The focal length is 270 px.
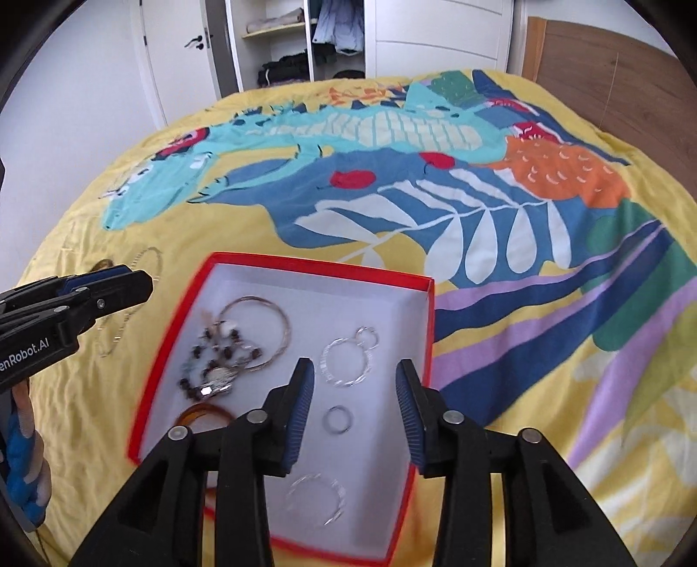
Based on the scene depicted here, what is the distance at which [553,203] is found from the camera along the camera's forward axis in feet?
0.89

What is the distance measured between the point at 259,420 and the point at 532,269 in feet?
0.88

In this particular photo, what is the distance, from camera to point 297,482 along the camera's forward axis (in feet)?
0.50

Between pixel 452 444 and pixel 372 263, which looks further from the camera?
pixel 372 263

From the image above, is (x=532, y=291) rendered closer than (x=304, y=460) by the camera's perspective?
No

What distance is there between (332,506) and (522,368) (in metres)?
0.17

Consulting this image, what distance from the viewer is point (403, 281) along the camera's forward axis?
206 millimetres

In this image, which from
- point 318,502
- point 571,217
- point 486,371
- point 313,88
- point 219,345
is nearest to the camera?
point 318,502

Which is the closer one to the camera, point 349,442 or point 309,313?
point 349,442

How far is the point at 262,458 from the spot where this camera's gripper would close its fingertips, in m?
0.07

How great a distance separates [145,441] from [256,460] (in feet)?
0.60

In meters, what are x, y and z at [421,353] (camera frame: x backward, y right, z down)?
(-0.181, 0.046, 0.038)

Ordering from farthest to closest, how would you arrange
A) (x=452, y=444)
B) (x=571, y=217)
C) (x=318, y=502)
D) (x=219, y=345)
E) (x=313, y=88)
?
1. (x=313, y=88)
2. (x=571, y=217)
3. (x=219, y=345)
4. (x=318, y=502)
5. (x=452, y=444)

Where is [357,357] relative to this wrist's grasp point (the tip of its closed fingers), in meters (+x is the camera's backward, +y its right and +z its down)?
(-0.075, 0.001, 0.009)

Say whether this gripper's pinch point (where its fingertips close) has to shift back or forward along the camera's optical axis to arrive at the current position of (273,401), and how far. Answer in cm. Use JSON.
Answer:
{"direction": "back", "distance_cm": 4.3}

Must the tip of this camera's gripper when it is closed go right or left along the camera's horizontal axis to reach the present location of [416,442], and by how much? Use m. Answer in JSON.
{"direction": "right", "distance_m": 0.018}

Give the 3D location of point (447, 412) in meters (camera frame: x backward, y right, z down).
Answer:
(-0.077, 0.030, 0.037)

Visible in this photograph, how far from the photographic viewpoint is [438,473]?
6.4cm

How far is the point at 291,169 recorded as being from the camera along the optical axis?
14.35 inches

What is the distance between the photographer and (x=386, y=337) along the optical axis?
21.1cm

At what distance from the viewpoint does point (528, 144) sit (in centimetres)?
36.2

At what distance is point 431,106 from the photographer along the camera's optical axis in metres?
0.57

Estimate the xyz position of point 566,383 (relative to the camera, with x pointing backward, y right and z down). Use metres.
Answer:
(-0.161, 0.174, 0.070)

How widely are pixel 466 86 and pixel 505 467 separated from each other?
90.3 centimetres

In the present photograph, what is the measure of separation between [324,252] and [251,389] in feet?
0.48

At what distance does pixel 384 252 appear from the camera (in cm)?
25.6

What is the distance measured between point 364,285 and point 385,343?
5.0cm
